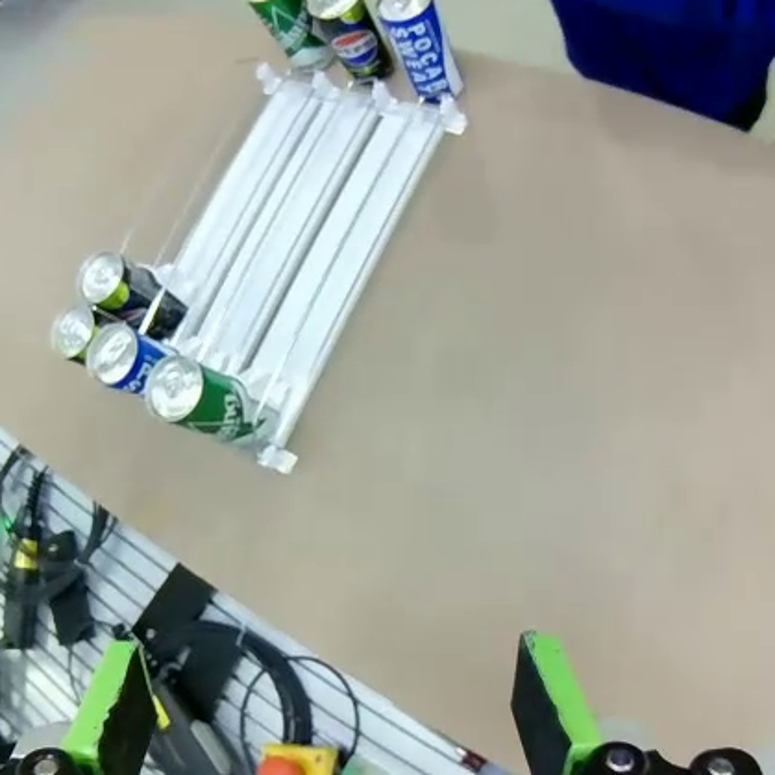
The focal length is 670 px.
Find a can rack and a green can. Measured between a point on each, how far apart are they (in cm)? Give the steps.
Can rack: pixel (274, 265), depth ≈ 63.4 cm
Green can: pixel (187, 394), depth ≈ 47.9 cm
Difference across the image ≈ 14.3 cm
Depth difference = 63.4 - 47.9 = 15.5 cm
Straight-line distance = sqrt(difference across the image^2 + depth difference^2) = sqrt(14.3^2 + 15.5^2) = 21.1 cm
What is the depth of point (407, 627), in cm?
53.7
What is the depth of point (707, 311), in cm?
49.2
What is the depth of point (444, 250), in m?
0.58
